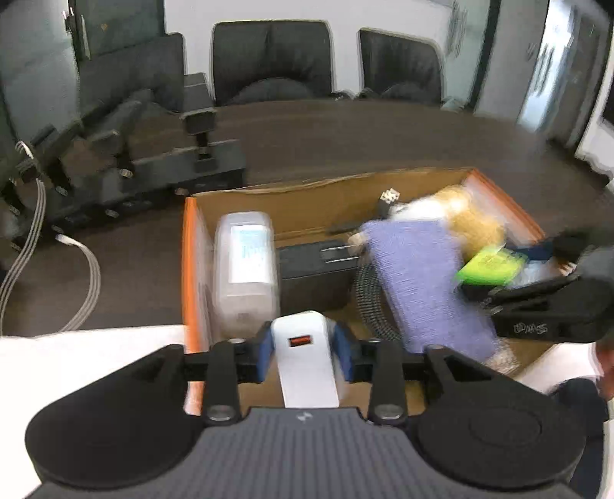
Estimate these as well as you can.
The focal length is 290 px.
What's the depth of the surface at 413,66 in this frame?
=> That's 112.2 cm.
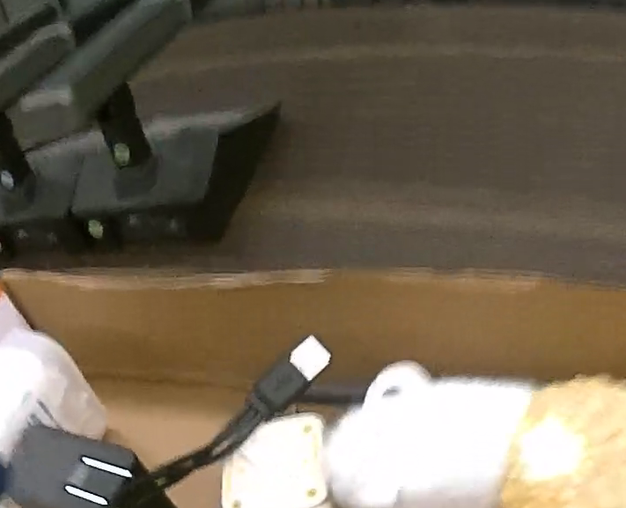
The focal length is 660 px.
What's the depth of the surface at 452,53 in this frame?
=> That's 51.4 cm.
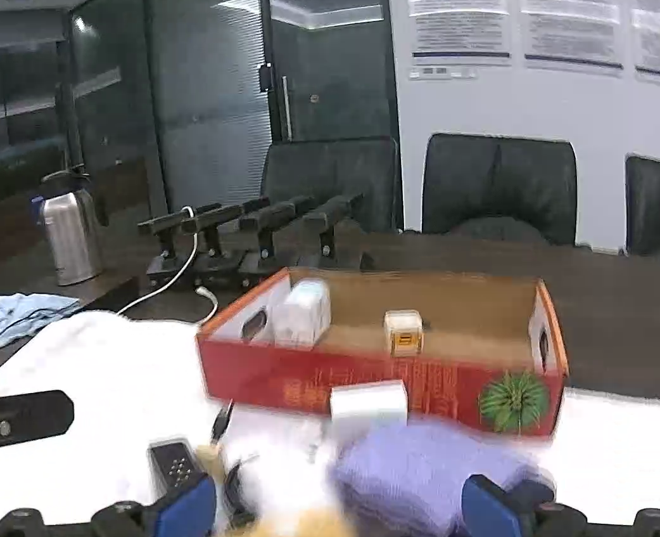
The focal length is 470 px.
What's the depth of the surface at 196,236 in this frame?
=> That's 79.0 cm.
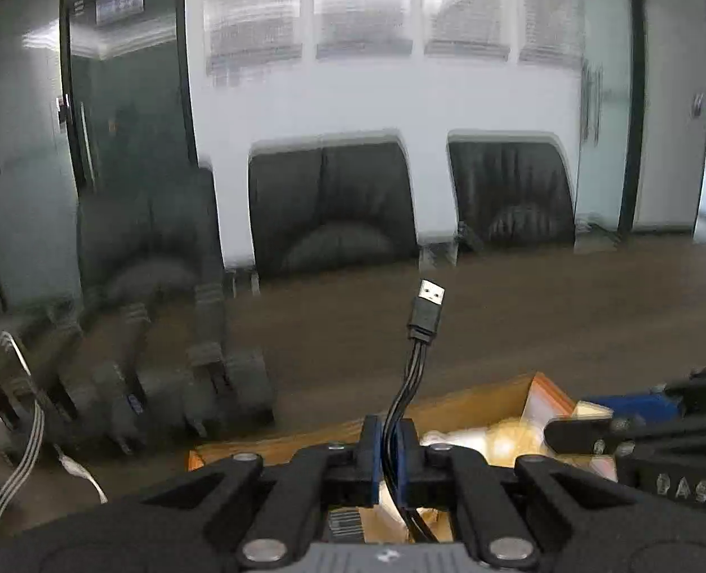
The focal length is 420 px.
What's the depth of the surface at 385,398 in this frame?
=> That's 47.3 cm.
